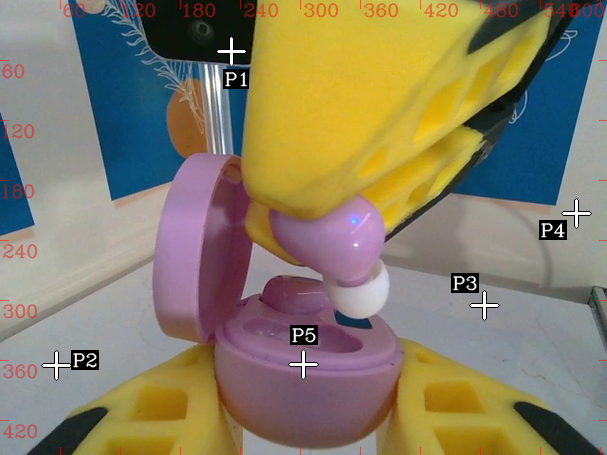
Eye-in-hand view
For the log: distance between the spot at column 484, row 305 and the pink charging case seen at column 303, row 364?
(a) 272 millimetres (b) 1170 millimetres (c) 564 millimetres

c

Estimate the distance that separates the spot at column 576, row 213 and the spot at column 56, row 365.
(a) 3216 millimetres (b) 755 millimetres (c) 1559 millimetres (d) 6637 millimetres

b

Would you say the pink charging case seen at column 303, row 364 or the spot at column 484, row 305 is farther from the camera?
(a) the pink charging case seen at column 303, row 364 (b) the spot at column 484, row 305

b

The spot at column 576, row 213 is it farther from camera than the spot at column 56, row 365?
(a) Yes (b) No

a

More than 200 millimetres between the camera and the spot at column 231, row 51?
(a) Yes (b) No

b

